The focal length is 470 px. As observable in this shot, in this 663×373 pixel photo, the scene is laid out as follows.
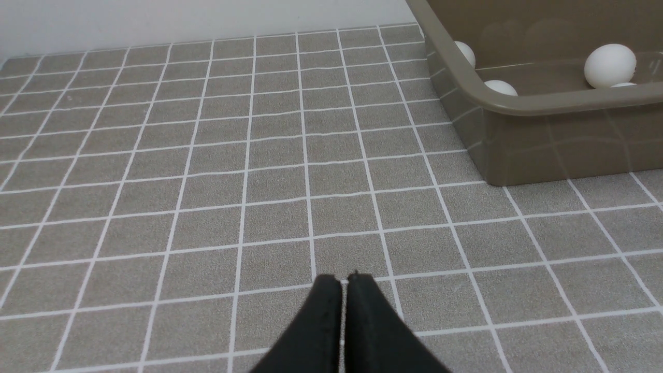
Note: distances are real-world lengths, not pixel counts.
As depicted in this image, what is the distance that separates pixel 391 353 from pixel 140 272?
0.253m

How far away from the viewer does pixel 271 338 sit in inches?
10.13

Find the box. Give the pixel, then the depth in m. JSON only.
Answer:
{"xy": [544, 103], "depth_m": 0.259}

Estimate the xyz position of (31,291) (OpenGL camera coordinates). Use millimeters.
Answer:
(-183, -60, -285)

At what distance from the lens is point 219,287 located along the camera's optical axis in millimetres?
283

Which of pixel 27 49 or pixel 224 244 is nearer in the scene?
pixel 224 244

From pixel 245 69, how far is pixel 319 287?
0.421m

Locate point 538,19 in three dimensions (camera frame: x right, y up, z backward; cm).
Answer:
(19.3, 16.3, -44.4)

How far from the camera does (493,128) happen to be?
296 mm

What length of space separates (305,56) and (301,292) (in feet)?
1.008

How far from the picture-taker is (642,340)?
0.249 meters

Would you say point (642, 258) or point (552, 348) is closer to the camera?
point (552, 348)

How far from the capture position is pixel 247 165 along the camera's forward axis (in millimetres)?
371

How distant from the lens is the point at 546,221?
0.315m

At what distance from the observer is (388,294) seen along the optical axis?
27.7 cm

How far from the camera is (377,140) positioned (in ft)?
1.276

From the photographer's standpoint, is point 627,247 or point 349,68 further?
point 349,68

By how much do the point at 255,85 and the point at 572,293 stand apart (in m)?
0.331
